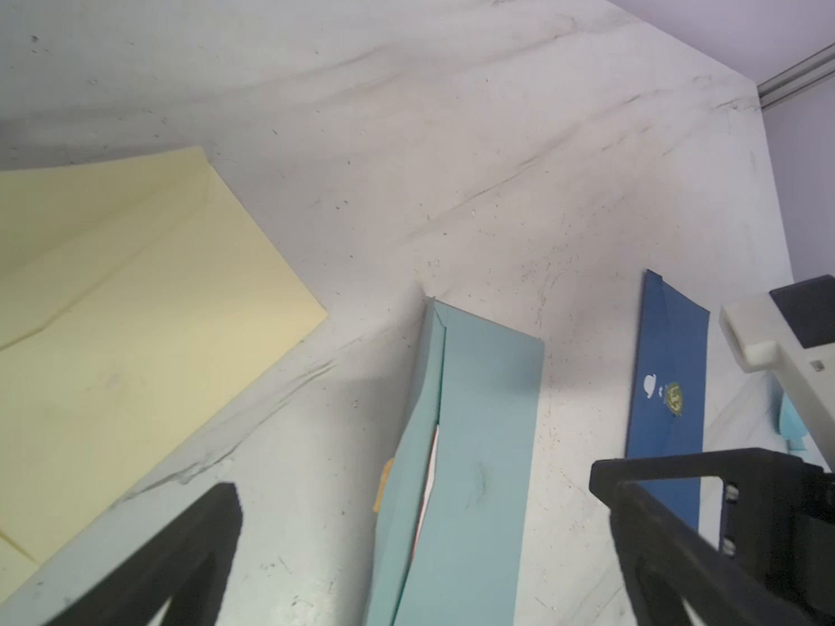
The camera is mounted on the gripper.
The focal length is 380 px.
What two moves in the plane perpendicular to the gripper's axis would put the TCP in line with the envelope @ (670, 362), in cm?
right: 24.2 and down: 14.5
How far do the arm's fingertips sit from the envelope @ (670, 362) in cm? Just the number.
37.5
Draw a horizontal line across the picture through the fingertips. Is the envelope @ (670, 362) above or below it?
above
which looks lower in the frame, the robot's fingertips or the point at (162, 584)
the point at (162, 584)
